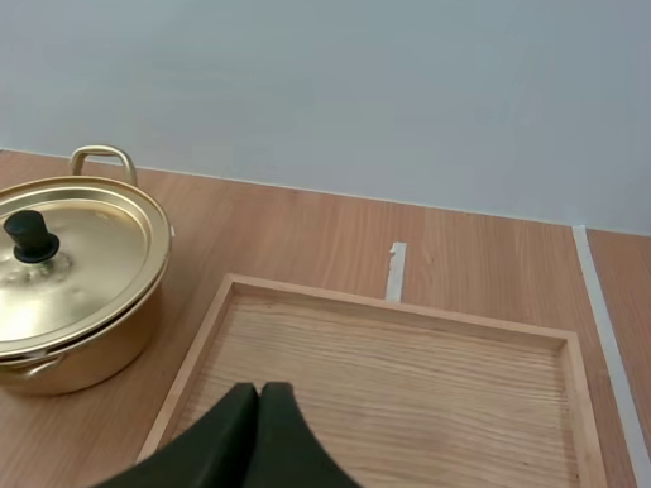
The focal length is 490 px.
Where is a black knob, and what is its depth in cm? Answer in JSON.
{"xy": [37, 244], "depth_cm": 30.7}
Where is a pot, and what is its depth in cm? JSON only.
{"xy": [37, 298], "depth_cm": 29.4}
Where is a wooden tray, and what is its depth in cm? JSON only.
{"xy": [458, 415], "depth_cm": 31.6}
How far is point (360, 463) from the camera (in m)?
0.294
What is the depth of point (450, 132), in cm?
42.1
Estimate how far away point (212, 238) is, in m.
0.444
